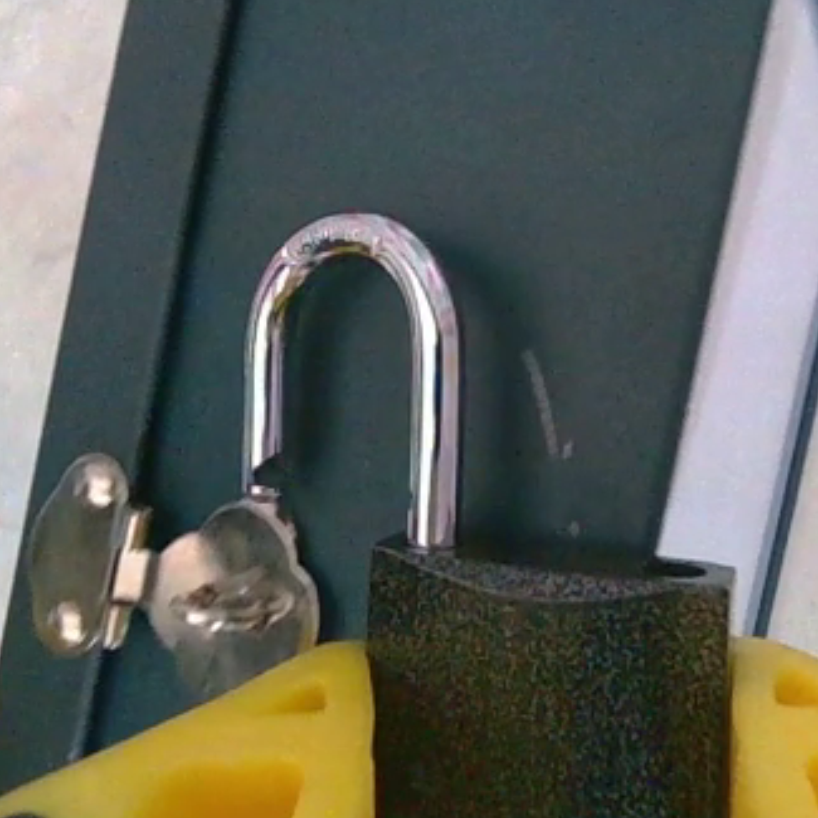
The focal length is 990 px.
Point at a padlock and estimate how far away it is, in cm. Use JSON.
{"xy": [549, 680], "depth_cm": 7.7}
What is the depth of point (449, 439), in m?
0.093
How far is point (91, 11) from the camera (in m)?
0.300
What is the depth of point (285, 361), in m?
0.107
